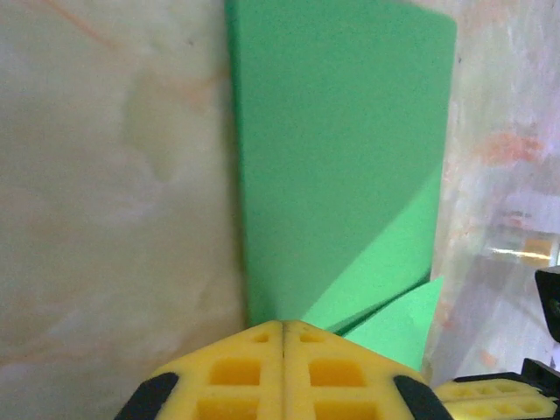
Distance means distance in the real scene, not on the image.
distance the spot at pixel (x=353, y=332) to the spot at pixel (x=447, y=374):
13 centimeters.
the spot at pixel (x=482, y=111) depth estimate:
19 centimeters.
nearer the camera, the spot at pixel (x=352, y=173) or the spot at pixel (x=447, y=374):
The spot at pixel (x=352, y=173).
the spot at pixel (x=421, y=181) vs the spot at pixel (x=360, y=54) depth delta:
4 centimeters.
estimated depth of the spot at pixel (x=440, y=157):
15 centimeters.
